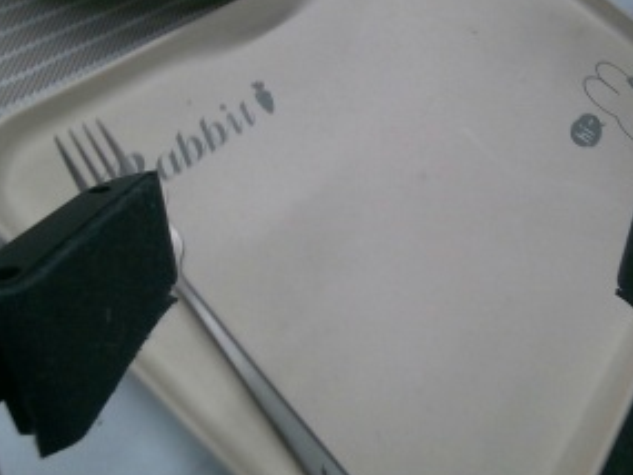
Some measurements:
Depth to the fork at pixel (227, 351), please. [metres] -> 0.19 m.
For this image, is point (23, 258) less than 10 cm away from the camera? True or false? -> True.
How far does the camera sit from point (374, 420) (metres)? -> 0.18 m.
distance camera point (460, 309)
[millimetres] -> 210 mm.
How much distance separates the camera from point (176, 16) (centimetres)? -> 26 cm.
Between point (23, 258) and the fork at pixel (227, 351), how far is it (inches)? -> 5 in.
